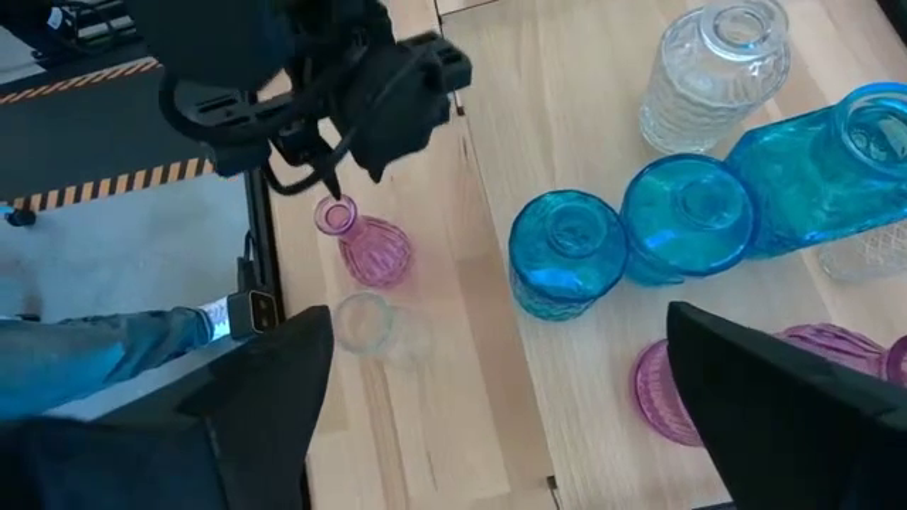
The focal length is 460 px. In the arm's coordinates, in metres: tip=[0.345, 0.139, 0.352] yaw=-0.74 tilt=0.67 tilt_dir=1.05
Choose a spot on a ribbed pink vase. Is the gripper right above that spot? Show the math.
Ribbed pink vase: at (376, 248)
Where the gripper would land: (521, 370)
Offset right in the picture ≈ -0.130 m
Offset up in the picture ≈ 0.111 m
Picture right, in the arm's axes = (cos(yaw), sin(yaw)) = (cos(-0.74), sin(-0.74)) = (0.738, -0.674)
Picture up, in the arm's axes = (-sin(yaw), cos(yaw)) = (0.674, 0.738)
Move = offset right × picture right + offset up × picture up = -0.130 × (0.738, -0.674) + 0.111 × (0.674, 0.738) = (-0.021, 0.170) m
Target = tip + move = (0.345, 0.139) + (-0.021, 0.170) = (0.324, 0.309) m
Length of the move = √((-0.021)² + 0.170²) = 0.171 m
Lined up (within 0.02 m)? 0.171 ≥ 0.02, so no
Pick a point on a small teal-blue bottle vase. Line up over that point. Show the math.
Small teal-blue bottle vase: at (817, 163)
Where the gripper would land: (521, 370)
Offset right in the picture ≈ 0.146 m
Offset up in the picture ≈ 0.090 m
Picture right, in the arm's axes = (cos(yaw), sin(yaw)) = (cos(-0.74), sin(-0.74)) = (0.738, -0.674)
Picture up, in the arm's axes = (-sin(yaw), cos(yaw)) = (0.674, 0.738)
Move = offset right × picture right + offset up × picture up = 0.146 × (0.738, -0.674) + 0.090 × (0.674, 0.738) = (0.168, -0.032) m
Target = tip + move = (0.345, 0.139) + (0.168, -0.032) = (0.513, 0.107) m
Length of the move = √(0.168² + (-0.032)²) = 0.171 m
Lined up before the move (within 0.02 m)? 0.171 ≥ 0.02, so no
